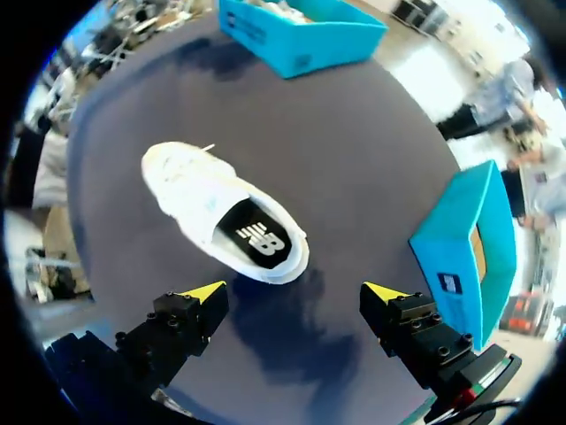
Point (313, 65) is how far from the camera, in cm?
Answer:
30.6 centimetres
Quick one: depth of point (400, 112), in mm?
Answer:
353 millimetres
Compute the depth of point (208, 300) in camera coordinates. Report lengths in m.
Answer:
0.098 metres
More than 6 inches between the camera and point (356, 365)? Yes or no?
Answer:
yes
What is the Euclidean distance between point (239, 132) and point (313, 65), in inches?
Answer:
9.1 inches
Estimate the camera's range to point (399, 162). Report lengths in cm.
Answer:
33.0 centimetres
